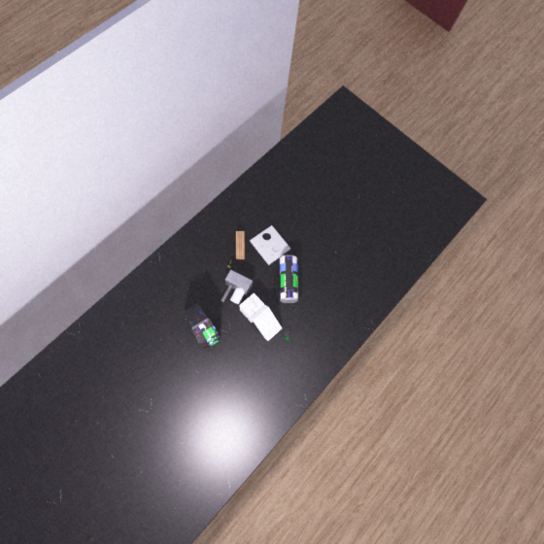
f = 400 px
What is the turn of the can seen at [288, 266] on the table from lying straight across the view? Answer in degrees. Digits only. 90
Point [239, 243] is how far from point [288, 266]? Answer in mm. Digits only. 165
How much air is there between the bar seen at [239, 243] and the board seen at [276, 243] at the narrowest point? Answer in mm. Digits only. 18
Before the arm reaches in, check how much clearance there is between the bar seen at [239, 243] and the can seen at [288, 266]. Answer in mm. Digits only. 103
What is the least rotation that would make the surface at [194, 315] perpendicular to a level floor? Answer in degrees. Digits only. 29
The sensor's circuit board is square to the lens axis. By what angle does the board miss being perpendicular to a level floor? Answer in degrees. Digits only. 72
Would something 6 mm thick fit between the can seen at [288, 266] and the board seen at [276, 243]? yep
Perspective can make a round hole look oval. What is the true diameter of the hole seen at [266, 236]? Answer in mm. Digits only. 28
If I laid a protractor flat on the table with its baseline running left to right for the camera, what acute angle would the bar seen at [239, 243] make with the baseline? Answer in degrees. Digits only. 89
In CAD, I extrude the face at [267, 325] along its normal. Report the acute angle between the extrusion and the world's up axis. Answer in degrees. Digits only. 46
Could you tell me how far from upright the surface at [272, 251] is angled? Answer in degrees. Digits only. 85
